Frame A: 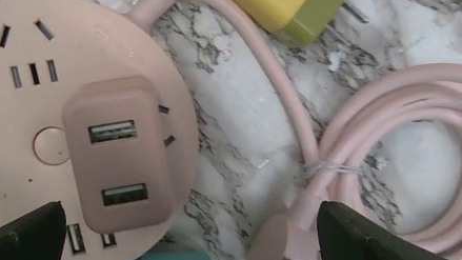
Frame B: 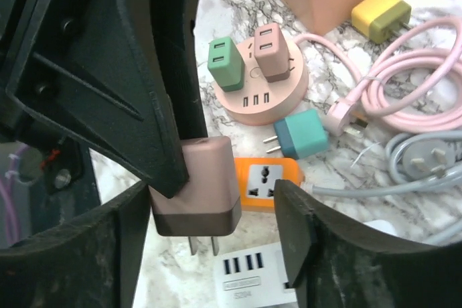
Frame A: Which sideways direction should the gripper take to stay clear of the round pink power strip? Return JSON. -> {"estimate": "right"}
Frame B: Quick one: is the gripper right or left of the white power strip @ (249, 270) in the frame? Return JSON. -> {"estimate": "left"}
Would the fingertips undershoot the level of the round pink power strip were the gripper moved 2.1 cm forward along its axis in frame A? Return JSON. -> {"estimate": true}
